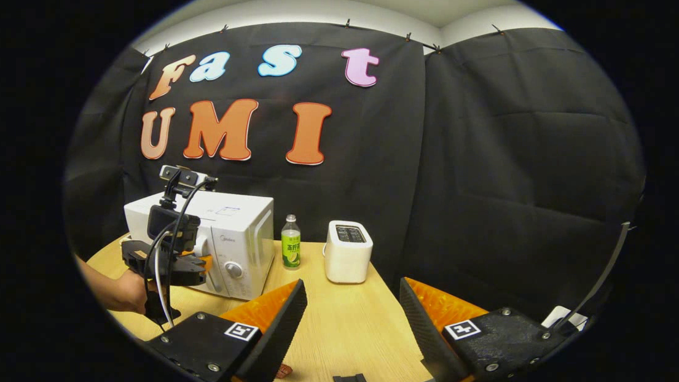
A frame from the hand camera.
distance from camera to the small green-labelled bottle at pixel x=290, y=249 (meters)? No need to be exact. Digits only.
0.53
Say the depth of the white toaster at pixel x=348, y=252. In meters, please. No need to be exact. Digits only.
0.47
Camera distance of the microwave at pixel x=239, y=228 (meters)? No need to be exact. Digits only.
0.32
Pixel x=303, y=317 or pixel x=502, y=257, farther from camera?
pixel x=502, y=257
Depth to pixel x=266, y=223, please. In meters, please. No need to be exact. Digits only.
0.48
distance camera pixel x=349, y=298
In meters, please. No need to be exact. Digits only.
0.42
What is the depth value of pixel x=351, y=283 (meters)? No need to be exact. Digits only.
0.49
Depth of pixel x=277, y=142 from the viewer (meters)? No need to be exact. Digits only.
0.72
